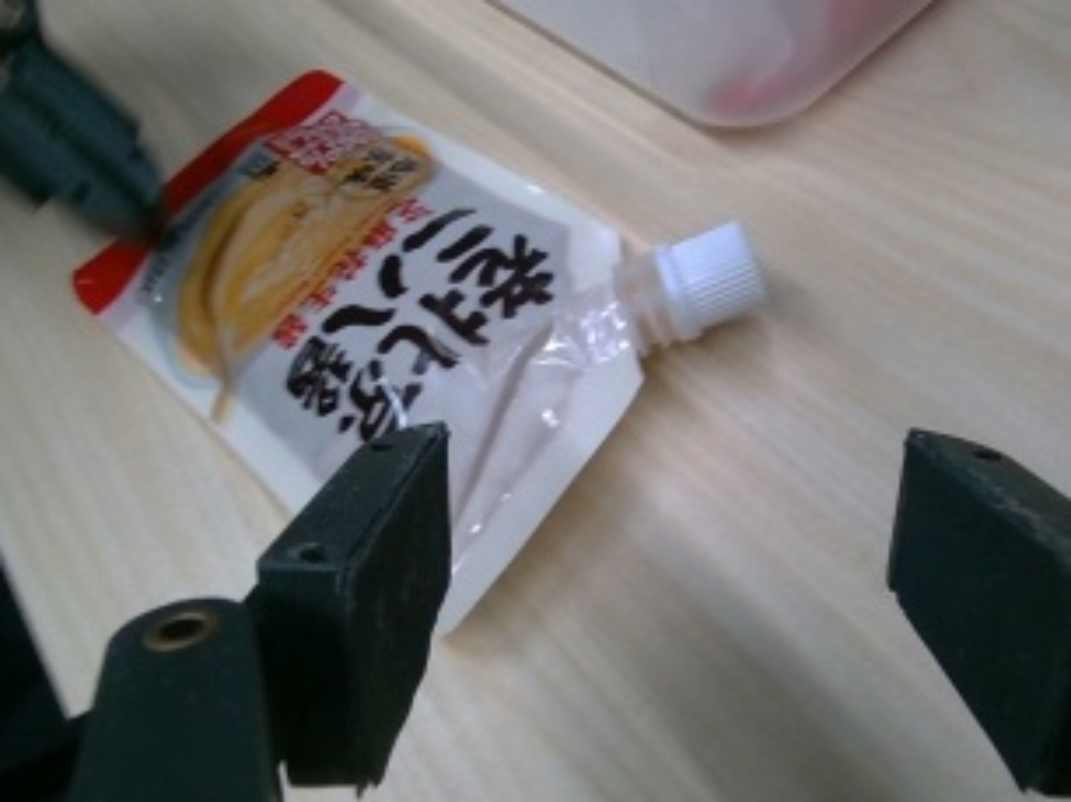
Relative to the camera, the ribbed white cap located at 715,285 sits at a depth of 14.9 cm.
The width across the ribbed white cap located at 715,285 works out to 1.8 cm.
